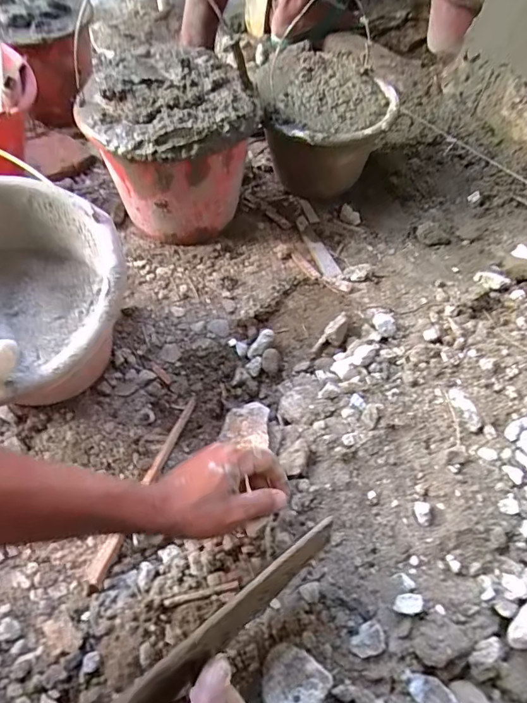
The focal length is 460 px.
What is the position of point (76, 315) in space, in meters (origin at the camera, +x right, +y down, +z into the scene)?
(-0.240, -0.046, 0.594)

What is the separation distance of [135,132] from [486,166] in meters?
0.711

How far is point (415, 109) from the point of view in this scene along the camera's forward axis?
106.5 cm

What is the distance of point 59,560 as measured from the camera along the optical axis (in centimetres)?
52.8

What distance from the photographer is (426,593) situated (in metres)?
0.476

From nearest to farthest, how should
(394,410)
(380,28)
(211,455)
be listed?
(211,455), (394,410), (380,28)

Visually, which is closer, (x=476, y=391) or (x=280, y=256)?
(x=476, y=391)

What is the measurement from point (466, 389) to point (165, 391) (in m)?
0.423

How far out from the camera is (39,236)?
61.6cm

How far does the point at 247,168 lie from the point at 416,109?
0.444m

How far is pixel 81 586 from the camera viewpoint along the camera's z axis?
1.675 feet

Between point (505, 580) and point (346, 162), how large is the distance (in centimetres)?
66.7

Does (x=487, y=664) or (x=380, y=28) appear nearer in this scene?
(x=487, y=664)

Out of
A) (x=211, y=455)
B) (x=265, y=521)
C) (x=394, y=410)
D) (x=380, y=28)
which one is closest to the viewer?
(x=211, y=455)

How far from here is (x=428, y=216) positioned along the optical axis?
85.7cm

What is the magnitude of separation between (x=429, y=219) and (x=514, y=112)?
1.130 ft

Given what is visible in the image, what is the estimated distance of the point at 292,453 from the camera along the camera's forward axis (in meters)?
0.545

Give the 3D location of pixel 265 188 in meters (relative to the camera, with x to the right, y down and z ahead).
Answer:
(0.004, -0.325, 0.924)

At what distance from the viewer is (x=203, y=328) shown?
0.700m

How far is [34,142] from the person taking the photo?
1010mm

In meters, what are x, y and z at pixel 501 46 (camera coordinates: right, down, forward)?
(0.475, -0.608, 0.924)

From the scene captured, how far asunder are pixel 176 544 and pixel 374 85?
0.800 metres

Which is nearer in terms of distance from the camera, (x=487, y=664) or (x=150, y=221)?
(x=487, y=664)
